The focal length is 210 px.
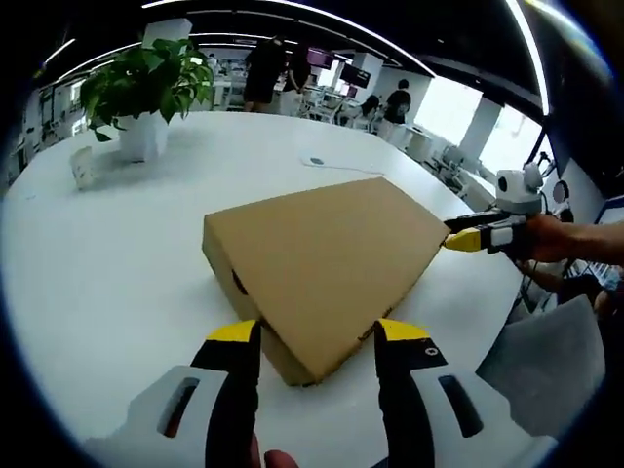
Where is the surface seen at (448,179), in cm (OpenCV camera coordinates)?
(284.4, -116.6, 378.9)

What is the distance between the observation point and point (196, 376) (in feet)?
0.17

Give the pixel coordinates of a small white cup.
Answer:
[82, 168]

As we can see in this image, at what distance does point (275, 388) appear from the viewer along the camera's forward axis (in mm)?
149

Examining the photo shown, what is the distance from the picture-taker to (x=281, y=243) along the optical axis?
0.15 meters

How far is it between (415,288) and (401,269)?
0.507 ft

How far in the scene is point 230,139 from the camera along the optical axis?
52.6 centimetres

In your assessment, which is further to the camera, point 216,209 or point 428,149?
point 428,149

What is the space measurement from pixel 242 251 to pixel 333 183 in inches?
14.55

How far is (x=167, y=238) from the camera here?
23.0 cm

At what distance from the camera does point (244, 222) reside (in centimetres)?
16.0

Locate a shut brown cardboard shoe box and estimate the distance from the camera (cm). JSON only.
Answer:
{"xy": [322, 263], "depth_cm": 15.3}

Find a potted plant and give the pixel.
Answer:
(146,93)

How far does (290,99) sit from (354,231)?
2850 millimetres

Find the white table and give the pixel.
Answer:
(118, 263)

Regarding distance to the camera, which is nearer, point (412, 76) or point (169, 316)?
point (169, 316)

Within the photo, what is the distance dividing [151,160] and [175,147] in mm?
90

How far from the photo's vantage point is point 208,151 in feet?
1.45

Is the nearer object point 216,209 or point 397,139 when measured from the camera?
point 216,209

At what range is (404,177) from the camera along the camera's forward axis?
689 mm

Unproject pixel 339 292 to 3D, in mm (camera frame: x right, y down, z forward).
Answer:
(14, 41, 140)
